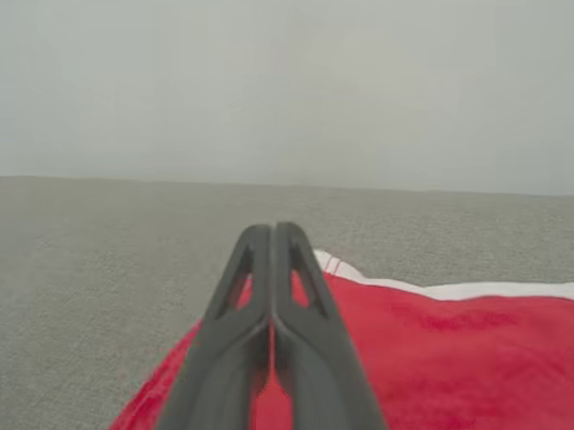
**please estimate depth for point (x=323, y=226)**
38.3 cm

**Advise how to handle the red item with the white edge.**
Pinch a fold or the edge of the soft fabric and lift it gently so it doesn't snag.

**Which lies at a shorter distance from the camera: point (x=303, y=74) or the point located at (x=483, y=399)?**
the point located at (x=483, y=399)

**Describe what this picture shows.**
A dark gripper is in front of a red, soft-looking fabric with a white edge, which lies on a gray textured surface with a plain pale wall behind it.

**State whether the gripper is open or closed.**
Closed, or nearly so.

